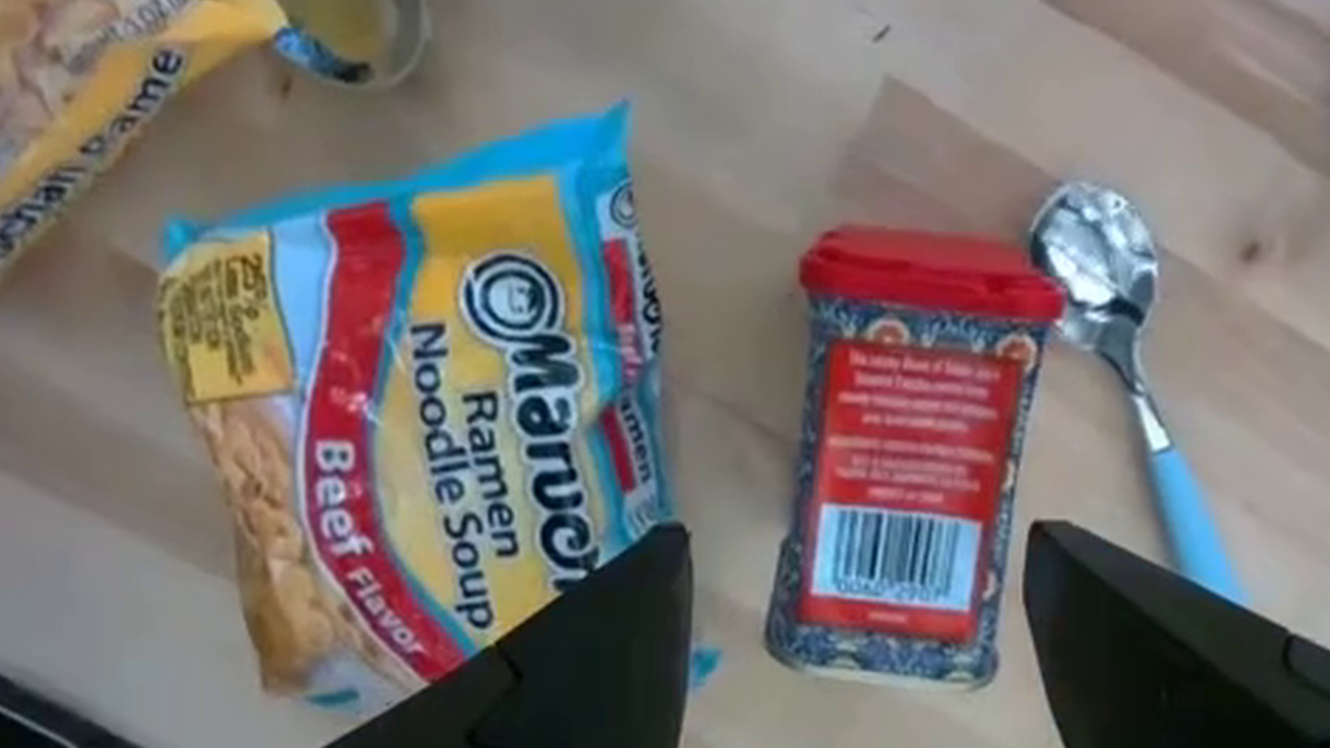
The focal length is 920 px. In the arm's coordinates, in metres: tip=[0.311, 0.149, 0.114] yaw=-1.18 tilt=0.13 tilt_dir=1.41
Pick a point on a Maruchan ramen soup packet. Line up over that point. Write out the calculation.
Maruchan ramen soup packet: at (66, 12)
Where the gripper would land: (888, 430)
Error right in the image ≈ -0.163 m
Error up in the image ≈ 0.074 m
Image right, in the arm's axes = (cos(yaw), sin(yaw)) = (cos(-1.18), sin(-1.18)) = (0.381, -0.925)
Image up, in the arm's axes = (-sin(yaw), cos(yaw)) = (0.925, 0.381)
Move = error right · image right + error up · image up = -0.163 · (0.381, -0.925) + 0.074 · (0.925, 0.381) = (0.006, 0.179) m
Target = tip + move = (0.311, 0.149) + (0.006, 0.179) = (0.317, 0.328) m
Distance to move = √(0.006² + 0.179²) = 0.179 m
Lined up to begin with (within 0.02 m)? 0.179 ≥ 0.02, so no
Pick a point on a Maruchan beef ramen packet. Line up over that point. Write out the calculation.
Maruchan beef ramen packet: at (410, 320)
Where the gripper would land: (888, 430)
Error right in the image ≈ -0.102 m
Error up in the image ≈ 0.013 m
Image right, in the arm's axes = (cos(yaw), sin(yaw)) = (cos(-1.18), sin(-1.18)) = (0.381, -0.925)
Image up, in the arm's axes = (-sin(yaw), cos(yaw)) = (0.925, 0.381)
Move = error right · image right + error up · image up = -0.102 · (0.381, -0.925) + 0.013 · (0.925, 0.381) = (-0.027, 0.099) m
Target = tip + move = (0.311, 0.149) + (-0.027, 0.099) = (0.284, 0.248) m
Distance to move = √((-0.027)² + 0.099²) = 0.103 m
Lined up to begin with (within 0.02 m)? 0.103 ≥ 0.02, so no
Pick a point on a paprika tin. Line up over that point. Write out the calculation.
Paprika tin: at (930, 300)
Where the gripper would land: (888, 430)
Error right in the image ≈ 0.005 m
Error up in the image ≈ 0.024 m
Image right, in the arm's axes = (cos(yaw), sin(yaw)) = (cos(-1.18), sin(-1.18)) = (0.381, -0.925)
Image up, in the arm's axes = (-sin(yaw), cos(yaw)) = (0.925, 0.381)
Move = error right · image right + error up · image up = 0.005 · (0.381, -0.925) + 0.024 · (0.925, 0.381) = (0.024, 0.005) m
Target = tip + move = (0.311, 0.149) + (0.024, 0.005) = (0.335, 0.154) m
Distance to move = √(0.024² + 0.005²) = 0.025 m
Lined up to begin with (within 0.02 m)? 0.025 ≥ 0.02, so no
